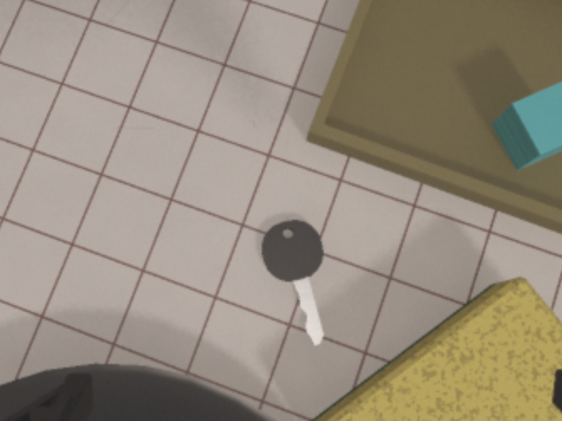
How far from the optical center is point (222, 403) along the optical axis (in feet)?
0.726

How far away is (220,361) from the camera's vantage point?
9.54 inches

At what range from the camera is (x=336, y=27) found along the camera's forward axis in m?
0.273

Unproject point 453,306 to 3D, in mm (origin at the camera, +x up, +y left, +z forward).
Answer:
(-37, -67, 250)

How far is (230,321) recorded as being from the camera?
0.806 ft

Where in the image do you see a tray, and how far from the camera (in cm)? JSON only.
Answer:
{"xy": [510, 42], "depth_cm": 27.1}

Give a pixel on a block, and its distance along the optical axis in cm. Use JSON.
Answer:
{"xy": [541, 124], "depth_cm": 24.1}

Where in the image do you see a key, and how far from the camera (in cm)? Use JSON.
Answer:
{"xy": [296, 265], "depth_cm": 24.8}

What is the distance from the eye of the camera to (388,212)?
25.7cm

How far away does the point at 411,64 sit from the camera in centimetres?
26.8

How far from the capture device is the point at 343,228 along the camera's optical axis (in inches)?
10.05

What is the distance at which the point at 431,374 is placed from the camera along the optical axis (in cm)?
21.8
